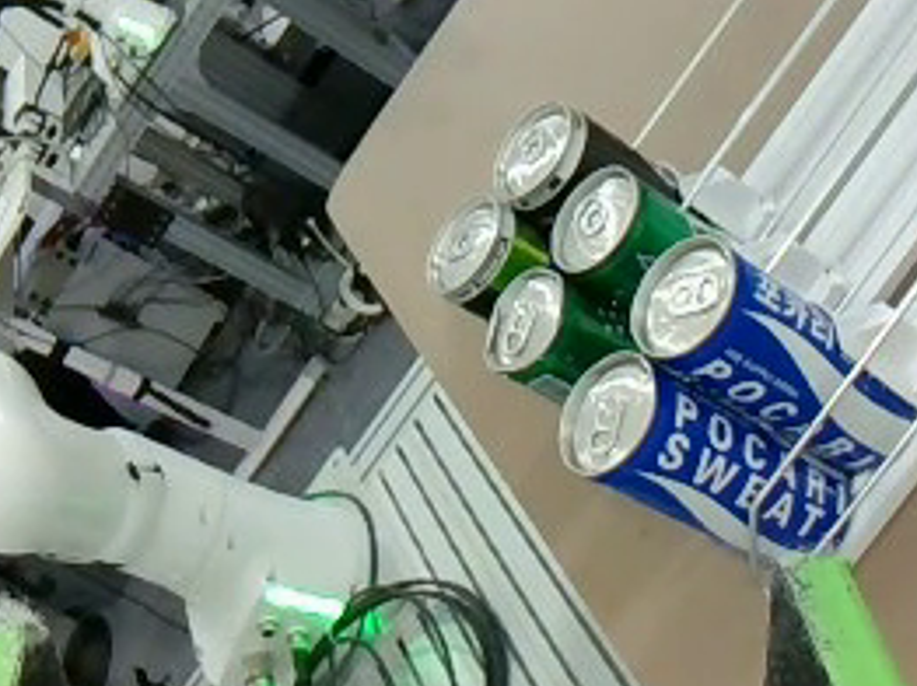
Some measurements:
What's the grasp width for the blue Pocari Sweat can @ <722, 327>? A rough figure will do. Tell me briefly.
The blue Pocari Sweat can @ <722, 327>: about 5 centimeters.
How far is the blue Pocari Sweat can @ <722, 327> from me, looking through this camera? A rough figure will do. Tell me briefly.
Roughly 47 centimeters.
